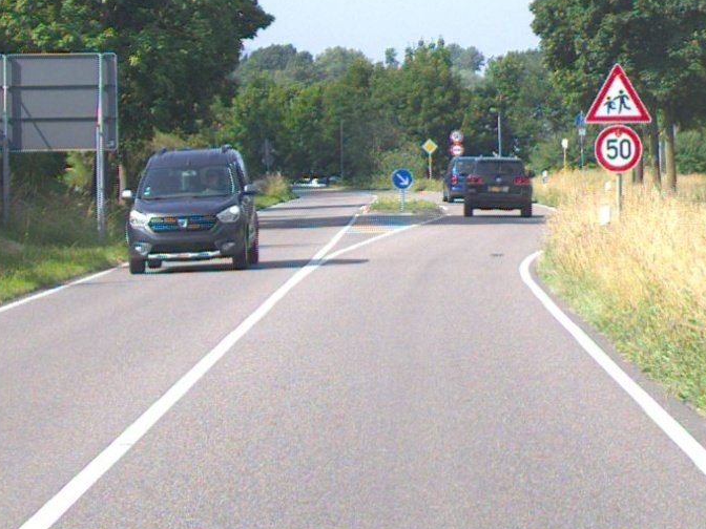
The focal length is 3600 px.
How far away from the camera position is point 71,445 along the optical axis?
19.6m

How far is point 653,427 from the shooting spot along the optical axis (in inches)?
821

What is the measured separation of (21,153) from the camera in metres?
68.5

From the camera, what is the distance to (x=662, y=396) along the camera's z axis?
23639 millimetres

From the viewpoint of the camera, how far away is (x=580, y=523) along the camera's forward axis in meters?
15.4
